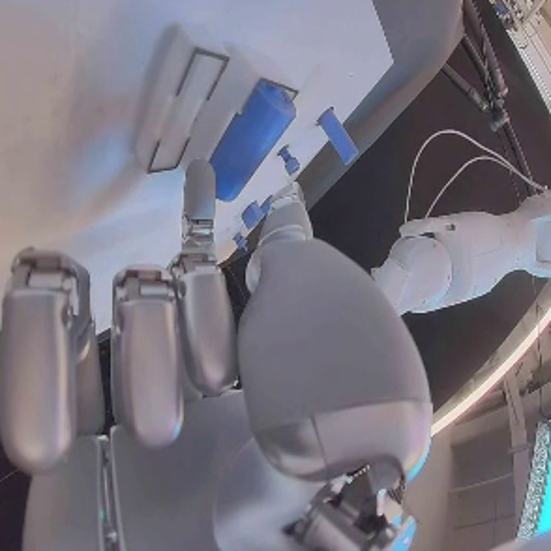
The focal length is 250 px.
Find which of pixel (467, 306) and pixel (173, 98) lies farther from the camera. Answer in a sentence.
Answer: I think pixel (467, 306).
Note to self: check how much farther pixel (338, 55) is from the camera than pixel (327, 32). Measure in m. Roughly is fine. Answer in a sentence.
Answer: The gap is 0.03 meters.
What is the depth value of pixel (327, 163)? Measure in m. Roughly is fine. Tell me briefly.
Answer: Roughly 0.44 meters.
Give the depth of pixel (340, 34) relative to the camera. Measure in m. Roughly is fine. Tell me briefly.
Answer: Depth: 0.14 meters.
